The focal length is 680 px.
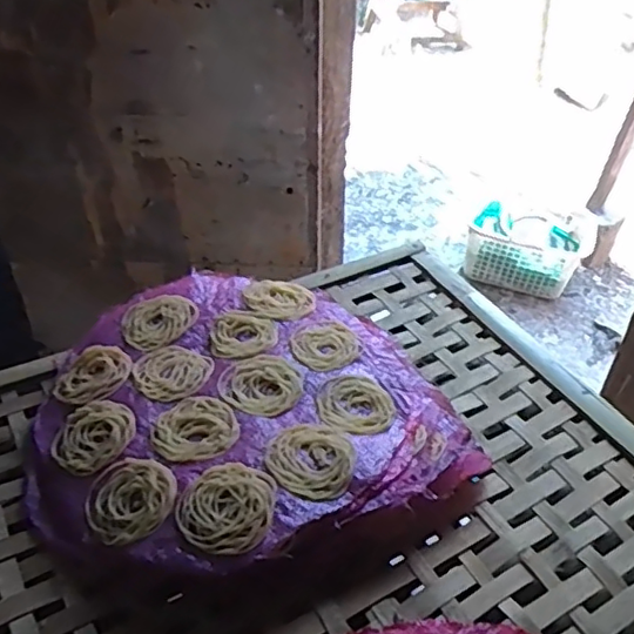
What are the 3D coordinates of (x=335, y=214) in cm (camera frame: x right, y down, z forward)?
(4.2, -23.3, 155.5)

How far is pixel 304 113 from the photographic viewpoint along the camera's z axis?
130.9 cm

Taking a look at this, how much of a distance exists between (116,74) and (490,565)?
41.76 inches

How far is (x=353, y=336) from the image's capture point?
69.7cm

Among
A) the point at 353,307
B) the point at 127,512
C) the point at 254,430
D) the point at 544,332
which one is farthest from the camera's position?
the point at 544,332

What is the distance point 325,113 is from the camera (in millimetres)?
1341

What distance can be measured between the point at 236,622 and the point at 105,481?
157 millimetres

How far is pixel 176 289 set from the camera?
0.732m

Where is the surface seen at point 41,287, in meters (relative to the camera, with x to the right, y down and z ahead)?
(-0.618, -0.066, 1.532)

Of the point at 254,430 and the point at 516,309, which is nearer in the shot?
the point at 254,430

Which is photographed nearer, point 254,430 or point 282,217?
point 254,430

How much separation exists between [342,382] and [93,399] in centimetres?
23.0

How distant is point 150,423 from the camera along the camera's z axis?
0.594 m

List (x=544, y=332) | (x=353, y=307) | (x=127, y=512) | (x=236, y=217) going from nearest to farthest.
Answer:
(x=127, y=512)
(x=353, y=307)
(x=236, y=217)
(x=544, y=332)

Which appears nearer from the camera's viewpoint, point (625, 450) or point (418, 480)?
point (418, 480)

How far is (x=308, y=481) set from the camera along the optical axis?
1.776ft

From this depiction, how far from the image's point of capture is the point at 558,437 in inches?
25.51

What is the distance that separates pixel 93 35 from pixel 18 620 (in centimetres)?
99.0

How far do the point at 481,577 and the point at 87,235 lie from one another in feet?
3.900

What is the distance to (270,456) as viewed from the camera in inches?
21.87

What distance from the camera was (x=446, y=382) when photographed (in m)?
0.712

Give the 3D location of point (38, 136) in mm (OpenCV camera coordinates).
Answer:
(-521, -336, 1289)

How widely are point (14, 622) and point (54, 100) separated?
1.002 meters
